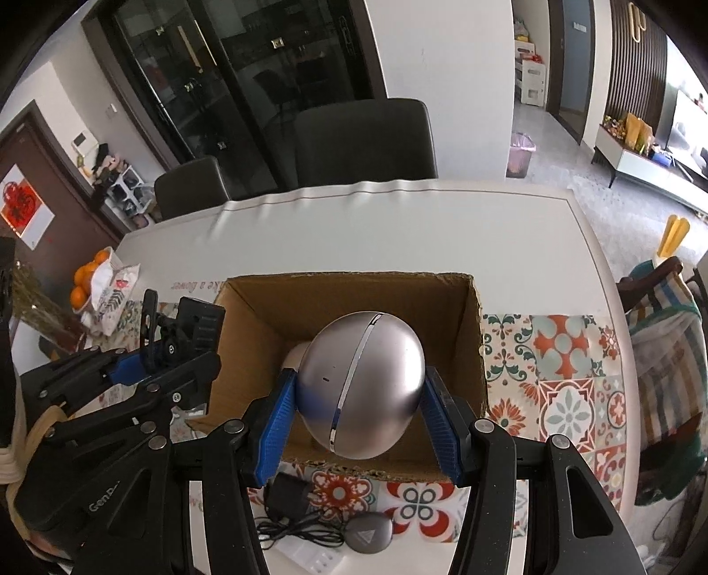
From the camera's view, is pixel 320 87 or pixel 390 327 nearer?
pixel 390 327

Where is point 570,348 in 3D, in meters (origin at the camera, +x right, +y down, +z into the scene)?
(0.281, 0.058, 0.278)

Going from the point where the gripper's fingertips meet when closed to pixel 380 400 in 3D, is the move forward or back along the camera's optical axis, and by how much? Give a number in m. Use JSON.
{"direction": "back", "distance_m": 0.035}

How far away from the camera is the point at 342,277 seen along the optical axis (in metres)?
0.220

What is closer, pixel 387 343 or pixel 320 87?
pixel 387 343

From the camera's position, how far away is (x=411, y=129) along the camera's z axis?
1.802ft

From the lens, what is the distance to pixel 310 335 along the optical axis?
0.335 metres

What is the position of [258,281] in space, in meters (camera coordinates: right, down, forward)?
(-0.093, -0.022, 0.243)

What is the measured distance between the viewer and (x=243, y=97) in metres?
1.075

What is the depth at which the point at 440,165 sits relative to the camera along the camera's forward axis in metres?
1.258

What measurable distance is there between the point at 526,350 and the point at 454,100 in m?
1.190

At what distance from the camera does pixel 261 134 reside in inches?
51.47

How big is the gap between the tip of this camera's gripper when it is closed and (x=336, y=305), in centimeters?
13.3

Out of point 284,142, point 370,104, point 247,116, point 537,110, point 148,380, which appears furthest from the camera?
point 537,110

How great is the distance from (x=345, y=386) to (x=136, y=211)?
2302mm

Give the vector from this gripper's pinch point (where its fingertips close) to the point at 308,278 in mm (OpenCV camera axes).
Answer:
(-43, -59, 99)

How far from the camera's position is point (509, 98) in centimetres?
83.2

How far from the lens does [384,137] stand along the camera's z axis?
22.84 inches

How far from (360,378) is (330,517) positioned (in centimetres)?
27.1

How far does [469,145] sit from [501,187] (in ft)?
3.041

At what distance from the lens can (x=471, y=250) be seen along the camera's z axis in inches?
15.26

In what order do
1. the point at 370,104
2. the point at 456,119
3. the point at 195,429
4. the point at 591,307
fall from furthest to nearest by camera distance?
1. the point at 456,119
2. the point at 370,104
3. the point at 591,307
4. the point at 195,429

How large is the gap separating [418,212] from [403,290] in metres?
0.286

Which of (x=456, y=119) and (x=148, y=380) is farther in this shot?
(x=456, y=119)

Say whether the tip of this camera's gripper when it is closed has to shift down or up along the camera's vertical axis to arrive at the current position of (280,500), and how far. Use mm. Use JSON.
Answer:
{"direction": "down", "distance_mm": 185}

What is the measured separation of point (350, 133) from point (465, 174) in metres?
0.947

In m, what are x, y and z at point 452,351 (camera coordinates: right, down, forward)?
(0.106, 0.053, 0.293)
